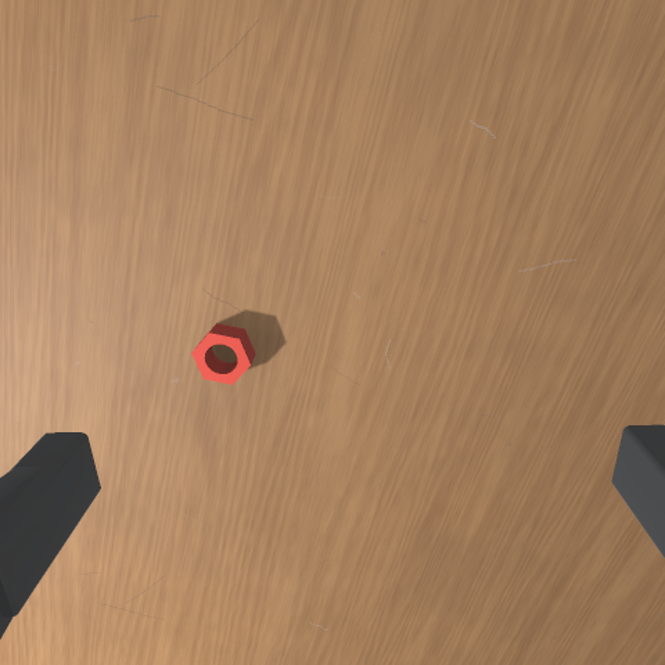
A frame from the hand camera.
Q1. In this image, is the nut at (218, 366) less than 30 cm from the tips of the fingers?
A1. yep

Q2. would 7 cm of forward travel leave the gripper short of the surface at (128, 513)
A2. yep

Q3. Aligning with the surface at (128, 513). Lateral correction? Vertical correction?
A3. left: 13.5 cm, down: 15.8 cm

